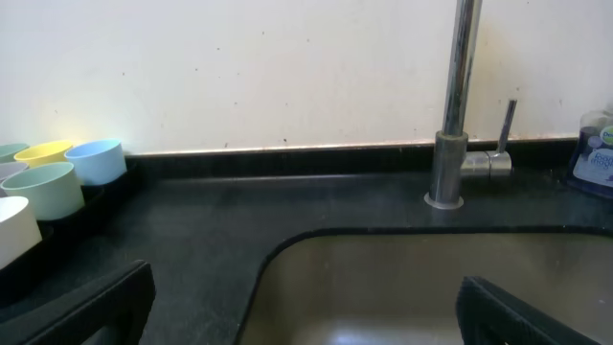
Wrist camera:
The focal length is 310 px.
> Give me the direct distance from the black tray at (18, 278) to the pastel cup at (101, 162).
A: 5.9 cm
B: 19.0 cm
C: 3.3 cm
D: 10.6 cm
B
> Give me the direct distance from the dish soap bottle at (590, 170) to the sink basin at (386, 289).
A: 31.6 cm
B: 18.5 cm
A
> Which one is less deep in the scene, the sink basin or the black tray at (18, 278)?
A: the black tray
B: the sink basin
A
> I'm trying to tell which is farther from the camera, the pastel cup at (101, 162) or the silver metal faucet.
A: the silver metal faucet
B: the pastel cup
B
